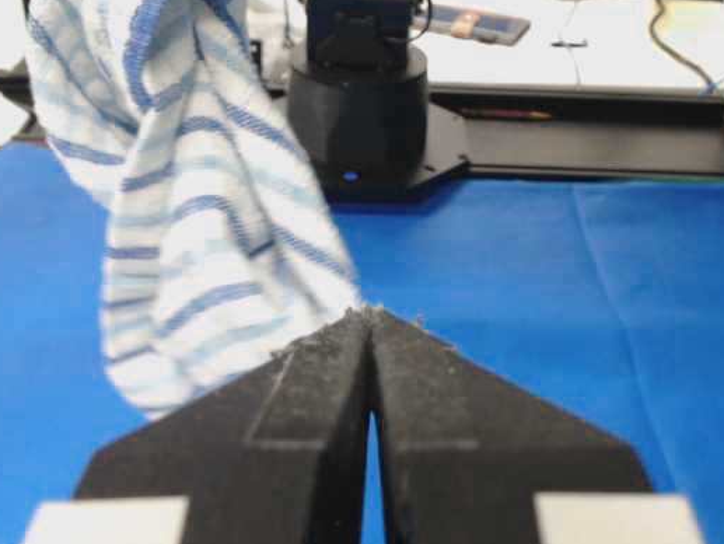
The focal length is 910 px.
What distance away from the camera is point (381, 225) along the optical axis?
734 millimetres

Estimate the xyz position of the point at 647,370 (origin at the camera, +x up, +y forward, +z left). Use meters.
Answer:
(-0.063, 0.580, -0.183)

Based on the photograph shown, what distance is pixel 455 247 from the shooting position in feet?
2.31

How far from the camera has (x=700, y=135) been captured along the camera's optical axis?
0.87 meters

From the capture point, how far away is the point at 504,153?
84.4cm

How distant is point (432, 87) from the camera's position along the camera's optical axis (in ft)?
3.09

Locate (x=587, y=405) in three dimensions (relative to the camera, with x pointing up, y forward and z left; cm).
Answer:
(-8.2, 55.3, -13.8)

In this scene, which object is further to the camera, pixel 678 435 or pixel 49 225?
pixel 49 225

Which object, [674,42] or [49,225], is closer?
[49,225]

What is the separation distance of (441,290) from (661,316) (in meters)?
0.15

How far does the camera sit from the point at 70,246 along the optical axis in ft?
2.33

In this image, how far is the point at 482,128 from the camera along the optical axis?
0.89 meters

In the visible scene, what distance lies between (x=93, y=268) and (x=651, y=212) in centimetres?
44.6

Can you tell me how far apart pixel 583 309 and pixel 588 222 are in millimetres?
122

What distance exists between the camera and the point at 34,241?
0.72m

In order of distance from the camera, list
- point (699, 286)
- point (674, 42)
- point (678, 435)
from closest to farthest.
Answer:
point (678, 435) → point (699, 286) → point (674, 42)

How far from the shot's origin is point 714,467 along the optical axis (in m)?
0.51

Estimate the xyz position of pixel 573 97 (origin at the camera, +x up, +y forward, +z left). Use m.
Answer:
(0.175, 0.916, -0.212)

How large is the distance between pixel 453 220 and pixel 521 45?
0.47 metres

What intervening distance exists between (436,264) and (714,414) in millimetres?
231

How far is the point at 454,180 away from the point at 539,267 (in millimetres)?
146

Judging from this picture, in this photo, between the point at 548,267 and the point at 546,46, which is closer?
the point at 548,267

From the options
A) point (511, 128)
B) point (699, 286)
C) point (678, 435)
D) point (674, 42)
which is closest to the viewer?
point (678, 435)
